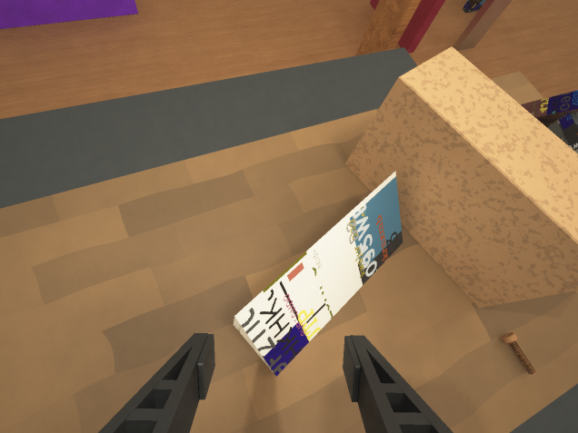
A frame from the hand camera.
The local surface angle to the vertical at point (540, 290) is 0°.
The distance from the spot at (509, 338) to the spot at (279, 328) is 17 centimeters.
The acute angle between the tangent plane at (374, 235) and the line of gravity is 38°.
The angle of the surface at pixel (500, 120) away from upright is 90°.
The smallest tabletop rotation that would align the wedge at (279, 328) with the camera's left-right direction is 44°.
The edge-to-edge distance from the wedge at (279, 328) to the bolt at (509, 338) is 9 centimeters.
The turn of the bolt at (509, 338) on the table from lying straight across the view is 63°.
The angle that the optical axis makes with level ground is 65°.
